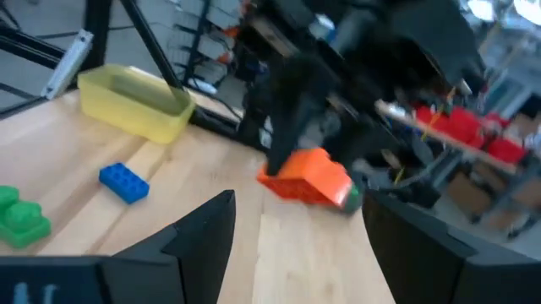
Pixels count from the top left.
Suppose a bug flipped the camera feed horizontally. Would the green block at pixel (x=25, y=226) then show up to the right or left of the orange block at pixel (x=313, y=181)?
Answer: right
If the wrist camera were remounted upside down, on which side of the gripper would the green block at pixel (x=25, y=226) show up in its photos, right or left?
Answer: right
Cutting the photo along a vertical line between the blue block at pixel (x=119, y=178) and the orange block at pixel (x=313, y=181), which half, right or left, would the blue block at pixel (x=119, y=178) end up in?
Answer: left
If the blue block at pixel (x=119, y=178) were slid right in the camera's view with the gripper held still, would the two get closer?
Answer: yes
Someone says the orange block at pixel (x=313, y=181) is nearer to the camera than the blue block at pixel (x=119, y=178). Are they right?
Answer: yes
